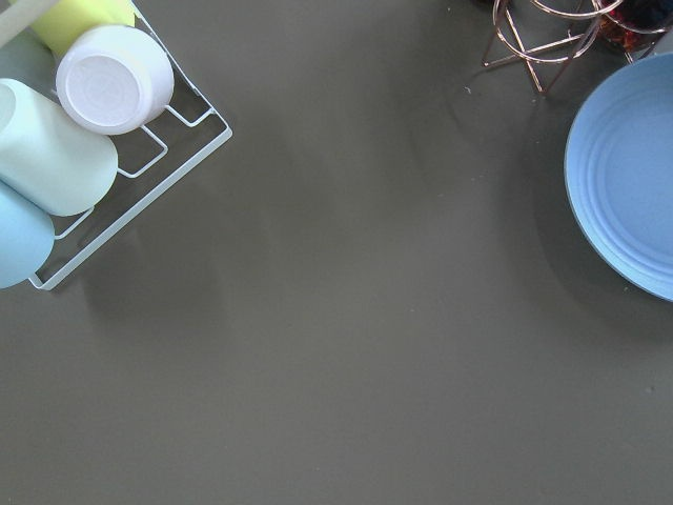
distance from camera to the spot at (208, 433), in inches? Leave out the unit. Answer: 16.7
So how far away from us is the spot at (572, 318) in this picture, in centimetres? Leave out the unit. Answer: 41.8
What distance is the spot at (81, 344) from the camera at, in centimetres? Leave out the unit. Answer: 44.5
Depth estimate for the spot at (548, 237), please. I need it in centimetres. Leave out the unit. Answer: 43.2
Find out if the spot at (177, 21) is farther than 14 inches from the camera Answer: yes
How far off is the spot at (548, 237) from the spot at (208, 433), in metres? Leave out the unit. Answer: 0.343
